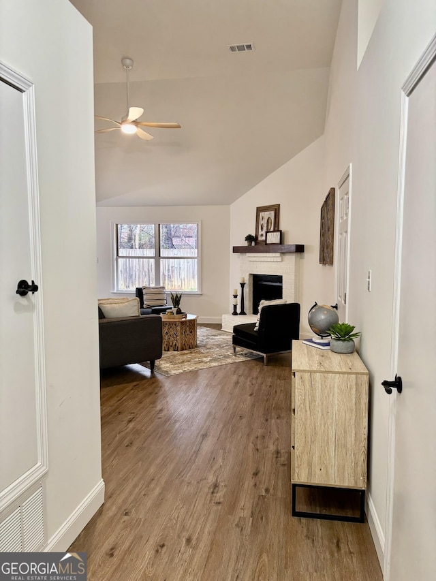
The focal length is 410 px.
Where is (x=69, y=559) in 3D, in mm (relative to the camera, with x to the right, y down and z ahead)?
(-643, 1168, 1787)

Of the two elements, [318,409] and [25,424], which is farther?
[318,409]

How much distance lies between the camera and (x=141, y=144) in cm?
629

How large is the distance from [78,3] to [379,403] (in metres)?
3.71

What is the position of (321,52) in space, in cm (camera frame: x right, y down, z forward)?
(111, -254, 439)

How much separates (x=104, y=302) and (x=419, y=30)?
4.00 m

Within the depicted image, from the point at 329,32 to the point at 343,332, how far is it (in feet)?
10.4

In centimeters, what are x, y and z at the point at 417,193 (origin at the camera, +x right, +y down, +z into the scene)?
(67, -33, 138)

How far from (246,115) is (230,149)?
810mm

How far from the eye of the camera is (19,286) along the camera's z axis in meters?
1.53

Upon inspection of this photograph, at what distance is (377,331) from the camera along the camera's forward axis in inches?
80.8

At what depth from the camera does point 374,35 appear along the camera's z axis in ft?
7.36

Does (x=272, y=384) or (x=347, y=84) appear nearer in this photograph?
(x=347, y=84)

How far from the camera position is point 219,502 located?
90.8 inches

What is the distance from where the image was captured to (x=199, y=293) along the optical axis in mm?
8461

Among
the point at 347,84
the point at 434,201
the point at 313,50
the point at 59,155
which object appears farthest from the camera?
the point at 313,50

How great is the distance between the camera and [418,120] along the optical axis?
1.39 metres

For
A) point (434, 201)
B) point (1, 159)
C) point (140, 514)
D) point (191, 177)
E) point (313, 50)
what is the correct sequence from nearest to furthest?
point (434, 201)
point (1, 159)
point (140, 514)
point (313, 50)
point (191, 177)

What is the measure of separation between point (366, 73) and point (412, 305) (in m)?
1.70

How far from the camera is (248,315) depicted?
300 inches

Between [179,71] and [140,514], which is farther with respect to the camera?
[179,71]

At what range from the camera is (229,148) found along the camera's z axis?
651 cm

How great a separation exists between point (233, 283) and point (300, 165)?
2599 mm
